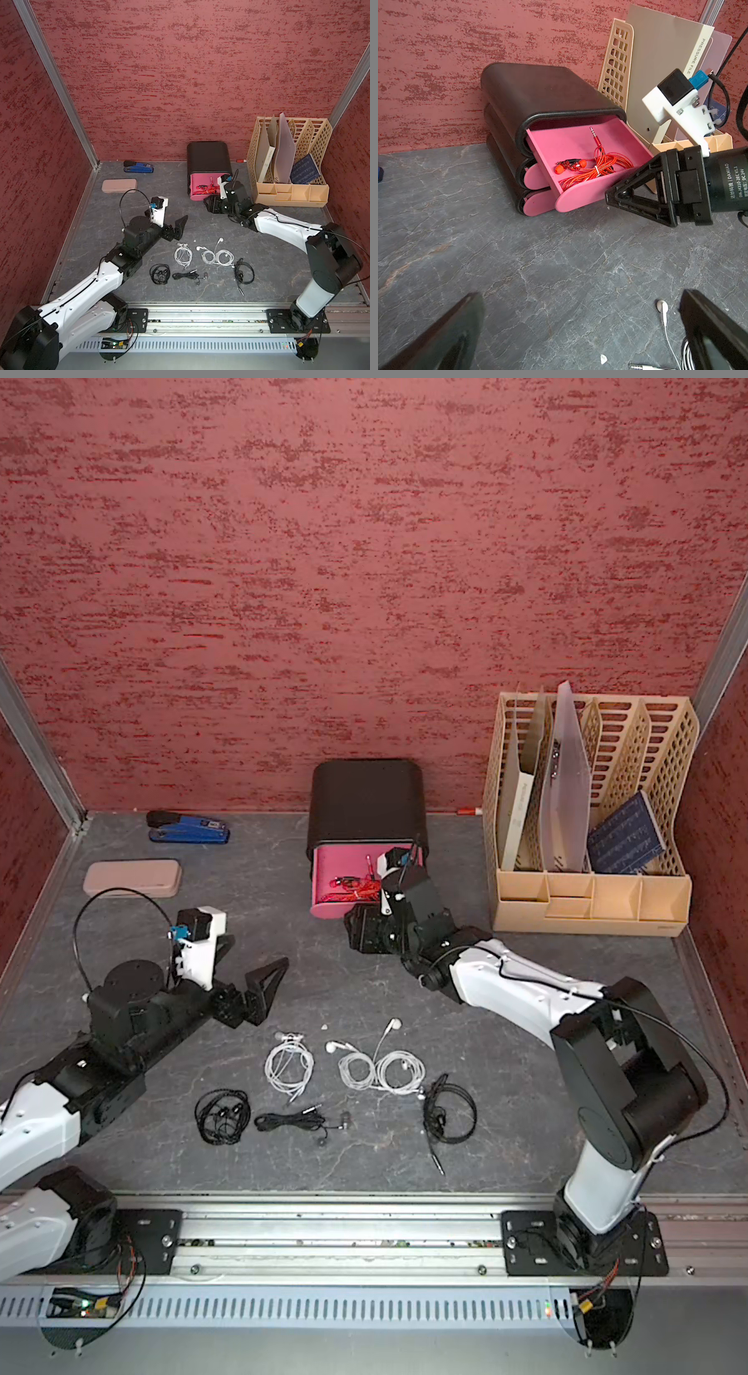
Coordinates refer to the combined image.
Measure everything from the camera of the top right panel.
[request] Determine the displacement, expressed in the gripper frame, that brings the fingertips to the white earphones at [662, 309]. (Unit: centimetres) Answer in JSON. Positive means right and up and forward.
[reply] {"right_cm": 11.5, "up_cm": -20.0, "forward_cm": 12.9}
